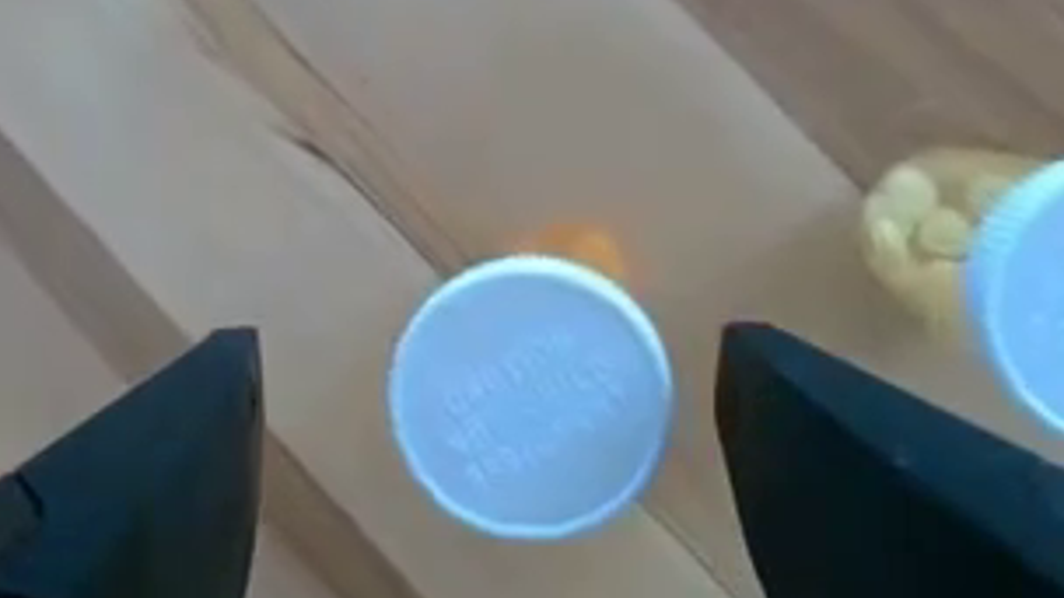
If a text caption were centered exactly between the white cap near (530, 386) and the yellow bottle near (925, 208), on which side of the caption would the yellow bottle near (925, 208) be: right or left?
right
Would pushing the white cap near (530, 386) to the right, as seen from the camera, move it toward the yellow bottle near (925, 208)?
yes
